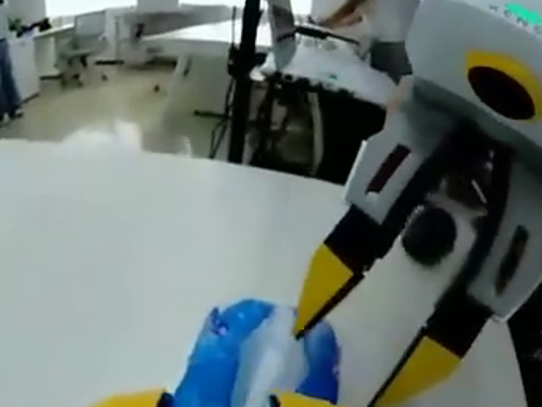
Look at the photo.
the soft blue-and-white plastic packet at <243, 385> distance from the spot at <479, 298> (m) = 0.13
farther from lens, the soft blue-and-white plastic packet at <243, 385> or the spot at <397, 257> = spot at <397, 257>
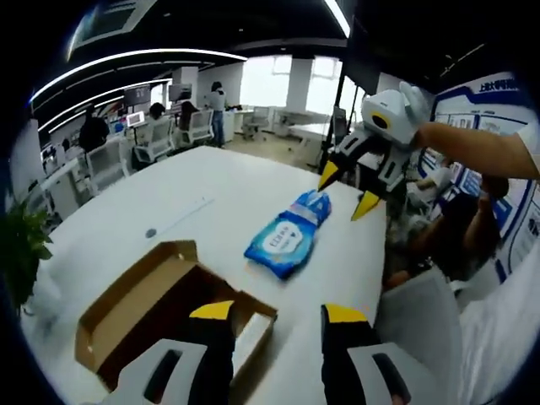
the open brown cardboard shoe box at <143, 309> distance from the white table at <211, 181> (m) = 0.57
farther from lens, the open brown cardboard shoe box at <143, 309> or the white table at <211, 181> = white table
